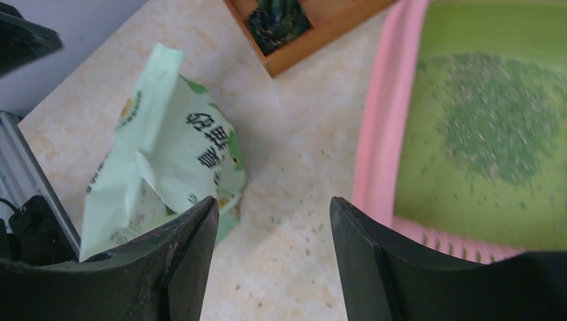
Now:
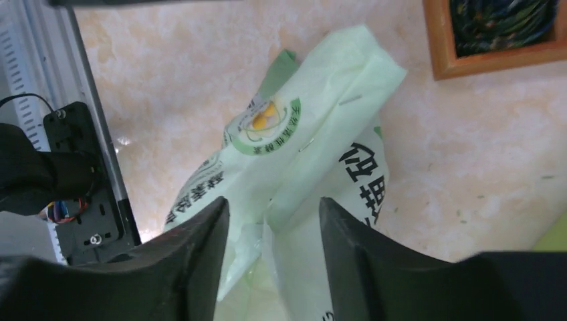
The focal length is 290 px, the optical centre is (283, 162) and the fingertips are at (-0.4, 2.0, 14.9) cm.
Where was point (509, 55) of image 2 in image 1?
[293, 44]
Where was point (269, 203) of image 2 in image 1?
[140, 141]
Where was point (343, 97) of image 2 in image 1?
[156, 76]
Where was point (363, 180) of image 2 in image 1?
[205, 129]
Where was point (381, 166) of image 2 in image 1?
[218, 121]
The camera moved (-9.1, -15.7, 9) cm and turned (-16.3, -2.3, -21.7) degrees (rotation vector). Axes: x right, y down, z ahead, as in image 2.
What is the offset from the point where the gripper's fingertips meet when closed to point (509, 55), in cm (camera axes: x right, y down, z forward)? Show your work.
Same point in image 1: (293, 44)
Lens distortion: small
With the camera's turn undone = (293, 44) rotated by (16.3, 2.3, 21.7) degrees = (375, -49)
Parallax in x = 375 - 509 = -134 px
Pixels from centre = 375 - 283 = 92 px
Depth = (focal length * move right - pixels from centre * move ahead) / parallax = (290 * (-9.1) - 92 * 9) / (-134) = (-2639 - 828) / (-134) = -3467 / (-134) = 25.9 cm
Right of the camera ~ 20.5 cm
Down from the camera ~ -9.7 cm
From the fingertips = (right, down, depth) - fingertips = (20.5, -9.7, 25.9) - (-0.4, 2.0, 14.9) = (20.9, -11.7, 11.0) cm
Would closing now pinch that exact spot? no
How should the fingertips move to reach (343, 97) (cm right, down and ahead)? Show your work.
Same point in image 1: (156, 76)
Lens distortion: small
With the camera's turn undone = (156, 76) rotated by (16.3, 2.3, 21.7) degrees = (213, -69)
Parallax in y = -69 - 97 = -166 px
Pixels from centre = -69 - 162 = -231 px
Depth = (focal length * move down - pixels from centre * move ahead) / parallax = (290 * (-15.7) - (-231) * 9) / (-166) = (-4553 - (-2079)) / (-166) = -2474 / (-166) = 14.9 cm
Right of the camera = (x - centre x) * depth / focal length = (343 - 283) * 14.9 / 290 = 3.1 cm
Down from the camera = (y - centre y) * depth / focal length = (97 - 162) * 14.9 / 290 = -3.3 cm
From the fingertips = (right, down, depth) - fingertips = (3.1, -3.3, 14.9) - (-0.4, 2.0, 14.9) = (3.5, -5.3, 0.0) cm
Would closing now pinch that exact spot? no
